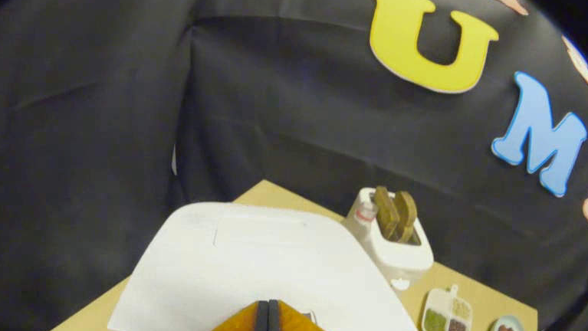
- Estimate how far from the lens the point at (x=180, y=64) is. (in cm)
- Roughly 67.7 cm.
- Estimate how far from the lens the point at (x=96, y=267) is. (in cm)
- Roughly 57.5 cm.
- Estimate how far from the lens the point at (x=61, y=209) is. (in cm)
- Roughly 43.8 cm.
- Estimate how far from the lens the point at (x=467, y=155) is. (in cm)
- Roughly 53.4 cm.
